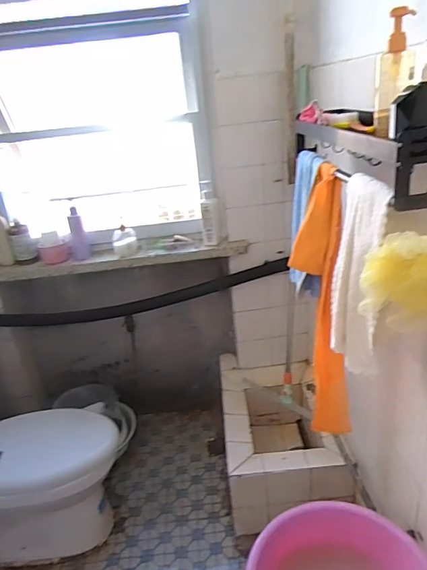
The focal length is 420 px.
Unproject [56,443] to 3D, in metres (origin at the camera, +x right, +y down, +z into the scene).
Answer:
(-0.606, 0.611, 1.633)

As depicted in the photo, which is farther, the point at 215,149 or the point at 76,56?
the point at 76,56

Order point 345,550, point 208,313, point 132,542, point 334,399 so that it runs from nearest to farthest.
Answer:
point 345,550, point 334,399, point 132,542, point 208,313

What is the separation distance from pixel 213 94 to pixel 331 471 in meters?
1.429

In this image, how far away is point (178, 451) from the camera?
2133 millimetres

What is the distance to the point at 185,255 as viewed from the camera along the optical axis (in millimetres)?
1754

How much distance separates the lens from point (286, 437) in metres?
2.025

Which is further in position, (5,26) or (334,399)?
(5,26)

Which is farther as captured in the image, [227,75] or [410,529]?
[227,75]

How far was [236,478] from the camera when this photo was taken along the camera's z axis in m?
1.468

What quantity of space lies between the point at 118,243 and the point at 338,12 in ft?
3.752

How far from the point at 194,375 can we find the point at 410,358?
4.738 ft

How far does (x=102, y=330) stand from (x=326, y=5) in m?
1.742

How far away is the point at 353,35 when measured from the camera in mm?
1111

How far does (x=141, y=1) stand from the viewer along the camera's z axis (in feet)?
5.033

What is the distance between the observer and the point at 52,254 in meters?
1.948

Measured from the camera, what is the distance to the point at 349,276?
2.608ft

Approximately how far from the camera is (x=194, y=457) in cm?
205.8

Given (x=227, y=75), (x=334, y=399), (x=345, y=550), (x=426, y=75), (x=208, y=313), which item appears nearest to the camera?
(x=426, y=75)

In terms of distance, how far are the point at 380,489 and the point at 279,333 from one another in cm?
79.8

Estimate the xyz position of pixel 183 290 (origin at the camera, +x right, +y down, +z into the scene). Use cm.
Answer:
(-14.4, 2.7, 203.1)

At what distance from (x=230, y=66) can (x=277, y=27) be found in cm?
20.1

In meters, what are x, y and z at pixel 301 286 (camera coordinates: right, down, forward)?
(0.238, 0.005, 1.150)
